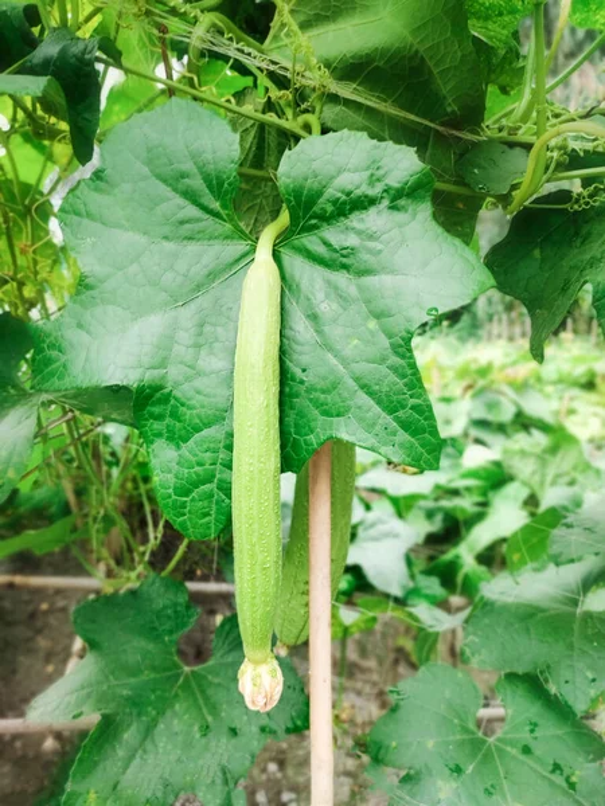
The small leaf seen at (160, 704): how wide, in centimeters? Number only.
16.6
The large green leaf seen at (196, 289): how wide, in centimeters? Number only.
24.9
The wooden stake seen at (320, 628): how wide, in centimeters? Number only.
1.2
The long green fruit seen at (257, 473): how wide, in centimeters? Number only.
2.3
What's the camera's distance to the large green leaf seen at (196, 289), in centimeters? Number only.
63.3
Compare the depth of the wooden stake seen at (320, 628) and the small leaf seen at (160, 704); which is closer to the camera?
wooden stake
